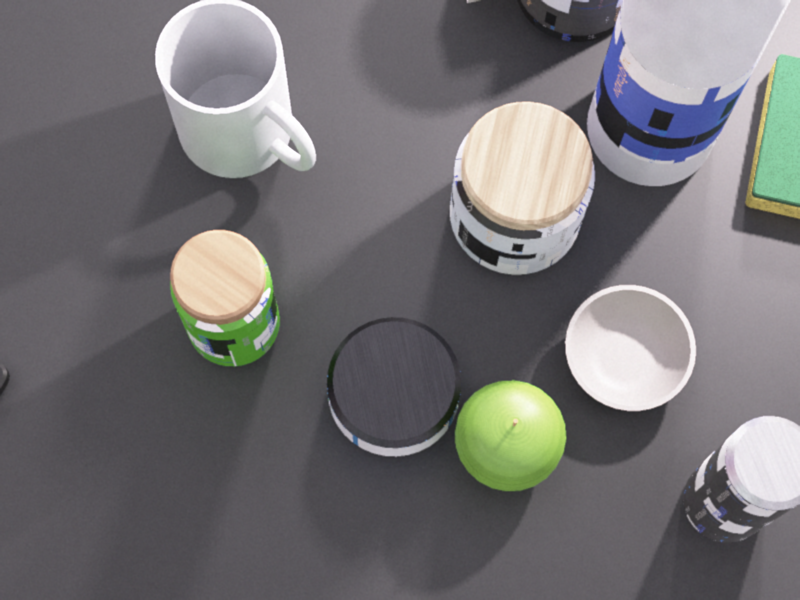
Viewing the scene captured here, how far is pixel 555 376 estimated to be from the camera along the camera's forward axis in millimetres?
1001

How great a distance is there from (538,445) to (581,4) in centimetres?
29.9

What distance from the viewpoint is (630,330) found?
100.7 cm

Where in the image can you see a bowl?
[630, 347]

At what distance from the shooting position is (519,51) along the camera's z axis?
42.11 inches

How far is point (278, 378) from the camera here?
39.33 inches

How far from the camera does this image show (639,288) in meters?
0.990

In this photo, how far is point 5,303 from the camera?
1012mm

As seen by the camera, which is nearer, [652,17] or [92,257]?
[652,17]

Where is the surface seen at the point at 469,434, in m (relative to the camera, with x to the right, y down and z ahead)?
(0.042, 0.082, 0.936)

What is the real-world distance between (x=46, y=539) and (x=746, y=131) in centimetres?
54.0

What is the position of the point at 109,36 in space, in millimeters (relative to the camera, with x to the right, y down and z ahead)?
(-203, -184, 1070)

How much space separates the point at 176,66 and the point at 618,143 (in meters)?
0.292

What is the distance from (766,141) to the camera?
1025mm

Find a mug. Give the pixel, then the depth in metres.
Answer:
(228, 74), 1.058 metres

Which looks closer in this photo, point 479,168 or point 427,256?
point 479,168

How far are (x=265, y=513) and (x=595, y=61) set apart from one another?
1.267 ft

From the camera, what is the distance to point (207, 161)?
40.15 inches

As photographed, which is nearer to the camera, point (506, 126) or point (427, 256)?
point (506, 126)
